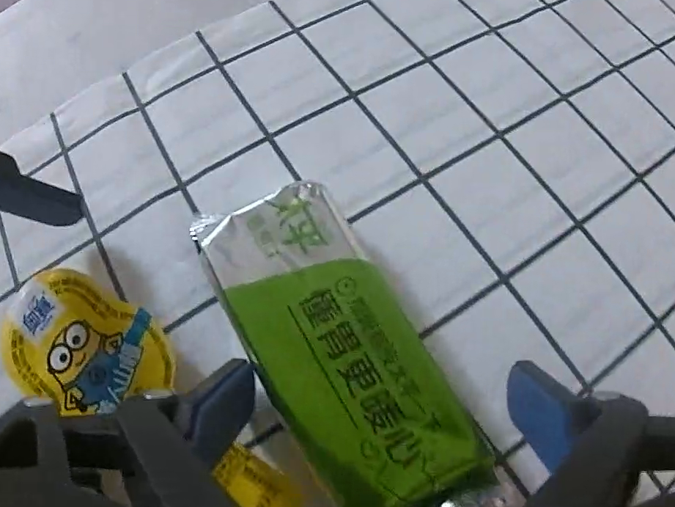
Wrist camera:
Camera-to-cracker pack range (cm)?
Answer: approx. 15.2 centimetres
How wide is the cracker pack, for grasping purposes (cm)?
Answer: approx. 4.6 centimetres
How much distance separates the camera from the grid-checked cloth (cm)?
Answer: approx. 22.3 centimetres
